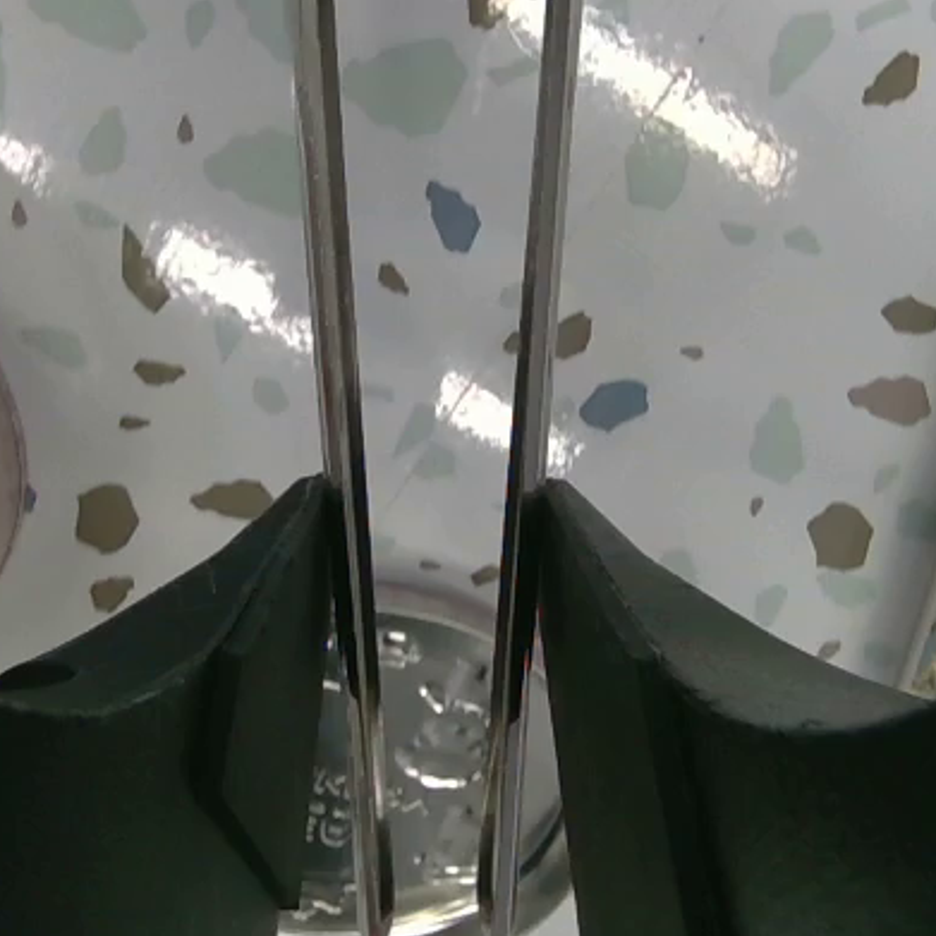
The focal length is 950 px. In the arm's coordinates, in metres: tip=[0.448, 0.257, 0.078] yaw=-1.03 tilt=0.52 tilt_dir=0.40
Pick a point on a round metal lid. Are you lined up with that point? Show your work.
Round metal lid: pixel (436, 642)
Spot straight below the gripper: (414, 371)
Error right in the picture: about 0.006 m
Error up in the picture: about -0.072 m
Picture right, in the arm's axes = (cos(yaw), sin(yaw)) = (cos(-1.03), sin(-1.03)) = (0.515, -0.857)
Picture up, in the arm's axes = (-sin(yaw), cos(yaw)) = (0.857, 0.515)
Move = error right * picture right + error up * picture up = 0.006 * (0.515, -0.857) + (-0.072) * (0.857, 0.515) = (-0.059, -0.042) m
New position = tip + move = (0.448, 0.257) + (-0.059, -0.042) = (0.389, 0.215) m
Distance to move = sqrt((-0.059)^2 + (-0.042)^2) = 0.072 m
Lined up (within 0.02 m)? 0.072 >= 0.02, so no
